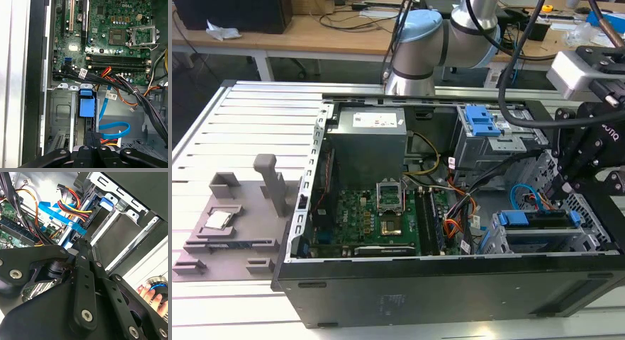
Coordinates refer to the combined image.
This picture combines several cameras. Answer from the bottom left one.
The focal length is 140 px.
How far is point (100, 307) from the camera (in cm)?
8.1
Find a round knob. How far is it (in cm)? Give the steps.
Pixel: (159, 288)
Edges: (154, 276), (165, 301)
Span in the image = sqrt((165 - 154)^2 + (301 - 276)^2) = 27 px
Physical span: about 7.6 cm
Depth = focal length * physical span / span in the image = 140 * 7.6 / 27 = 39.4 cm
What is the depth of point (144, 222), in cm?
17.0
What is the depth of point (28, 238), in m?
0.329
